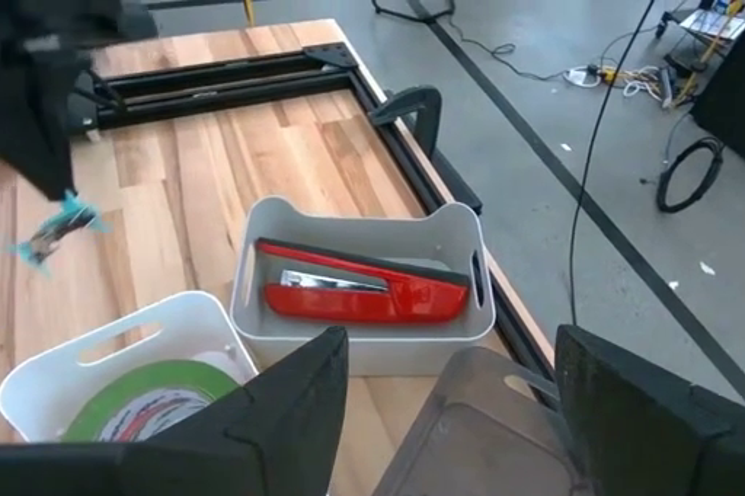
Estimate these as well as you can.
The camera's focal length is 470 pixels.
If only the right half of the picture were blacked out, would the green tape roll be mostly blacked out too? No.
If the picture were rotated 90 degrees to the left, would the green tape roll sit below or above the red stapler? Below.
